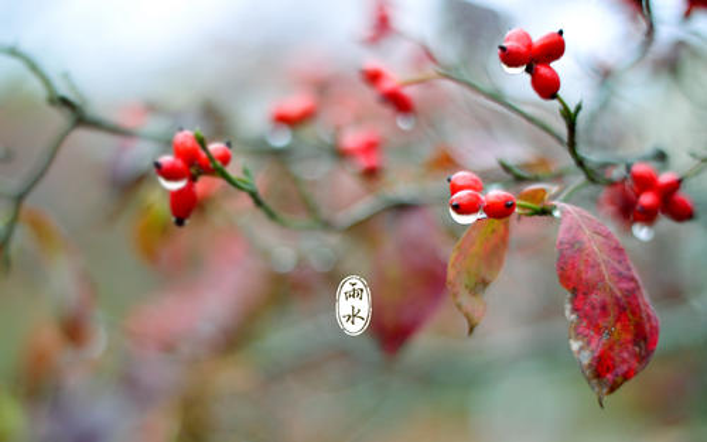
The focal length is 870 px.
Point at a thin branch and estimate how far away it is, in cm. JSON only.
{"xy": [502, 103], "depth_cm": 25.4}
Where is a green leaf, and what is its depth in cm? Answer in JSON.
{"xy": [477, 266], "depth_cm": 22.6}
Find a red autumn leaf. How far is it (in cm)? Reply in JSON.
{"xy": [603, 302], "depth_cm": 21.5}
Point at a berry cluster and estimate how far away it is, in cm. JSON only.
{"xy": [187, 171], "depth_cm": 23.9}
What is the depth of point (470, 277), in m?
0.23
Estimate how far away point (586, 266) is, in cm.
21.5
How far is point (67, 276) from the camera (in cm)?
36.9
